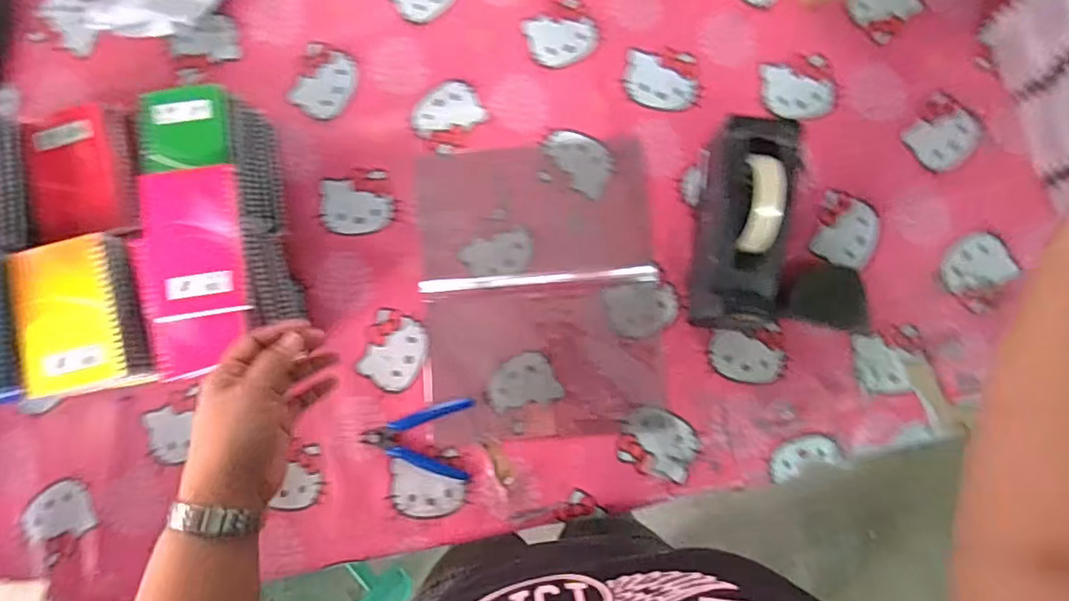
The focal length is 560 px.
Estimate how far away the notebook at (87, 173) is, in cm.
55.6
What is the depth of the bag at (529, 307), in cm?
61.8
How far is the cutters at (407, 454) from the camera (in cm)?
60.2
